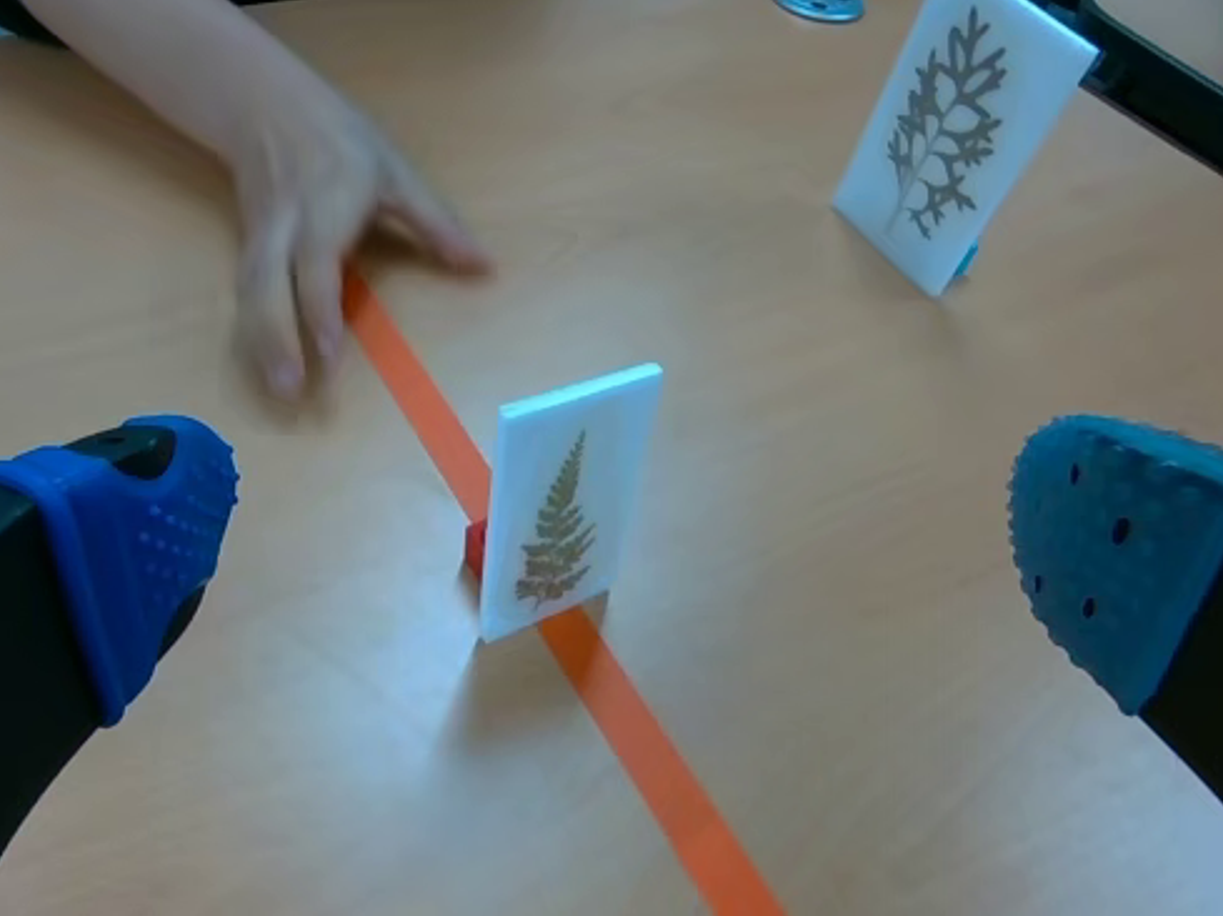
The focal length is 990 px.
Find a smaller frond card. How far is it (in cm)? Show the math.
Location: (984, 76)
Edges: (878, 243), (1024, 0)
Size in pixels = sqrt((1024 - 878)^2 + (243 - 0)^2) = 283 px
Physical size ≈ 14.0 cm
Depth = focal length * physical size / size in pixels = 990 * 14.0 / 283 = 49.0 cm
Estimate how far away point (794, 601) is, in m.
0.38
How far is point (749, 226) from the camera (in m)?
0.54
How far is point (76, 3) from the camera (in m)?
0.47
